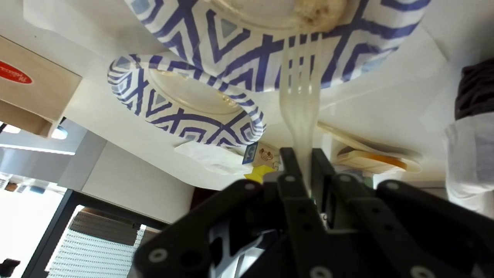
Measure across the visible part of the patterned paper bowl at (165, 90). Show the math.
Real size ≈ 14.4 cm
Edges: (113, 62), (256, 140)
Size in pixels = √((256 − 113)² + (140 − 62)²) = 163 px
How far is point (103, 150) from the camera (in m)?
1.00
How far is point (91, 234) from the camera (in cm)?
109.6
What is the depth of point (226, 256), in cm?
10.4
